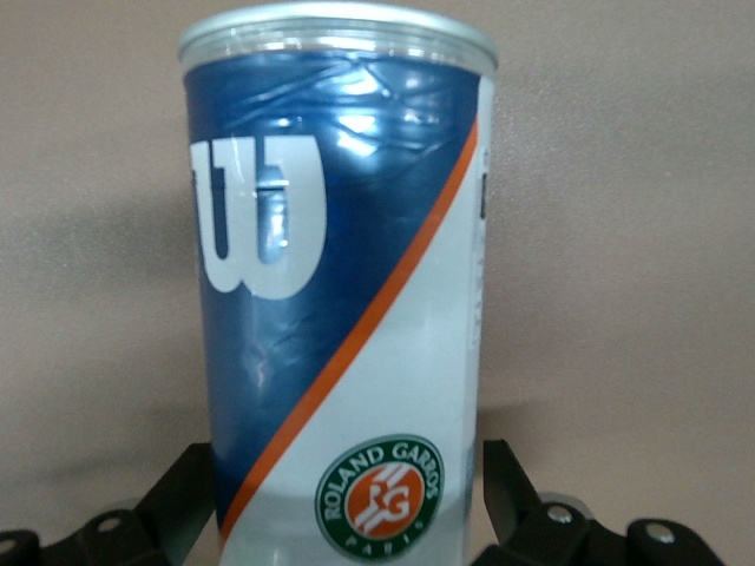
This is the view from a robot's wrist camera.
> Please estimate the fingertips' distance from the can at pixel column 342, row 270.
My estimate: 3.9in.
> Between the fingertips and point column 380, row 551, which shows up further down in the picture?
In the picture, point column 380, row 551 appears further down.
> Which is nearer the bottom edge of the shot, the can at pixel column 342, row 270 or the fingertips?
The fingertips are nearer the bottom of the shot than the can at pixel column 342, row 270.
